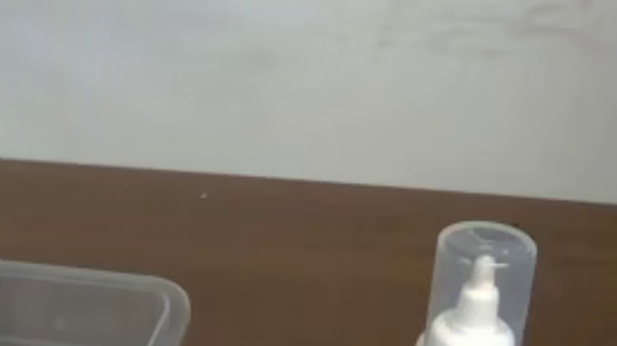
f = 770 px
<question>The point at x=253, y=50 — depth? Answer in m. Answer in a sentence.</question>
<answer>The range from the camera to the point at x=253, y=50 is 0.603 m.</answer>
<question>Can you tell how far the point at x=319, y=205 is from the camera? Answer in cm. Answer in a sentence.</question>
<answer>The camera sees the point at x=319, y=205 at a depth of 59.6 cm.</answer>
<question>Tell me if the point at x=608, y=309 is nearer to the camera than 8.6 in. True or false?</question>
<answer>false</answer>
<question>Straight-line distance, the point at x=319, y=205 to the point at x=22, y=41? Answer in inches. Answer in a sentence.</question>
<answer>The segment joining the point at x=319, y=205 and the point at x=22, y=41 has a length of 10.5 in.</answer>
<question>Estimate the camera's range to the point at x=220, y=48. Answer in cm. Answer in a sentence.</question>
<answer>The camera sees the point at x=220, y=48 at a depth of 60.4 cm.</answer>
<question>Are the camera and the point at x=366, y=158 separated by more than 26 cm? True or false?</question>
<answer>true</answer>
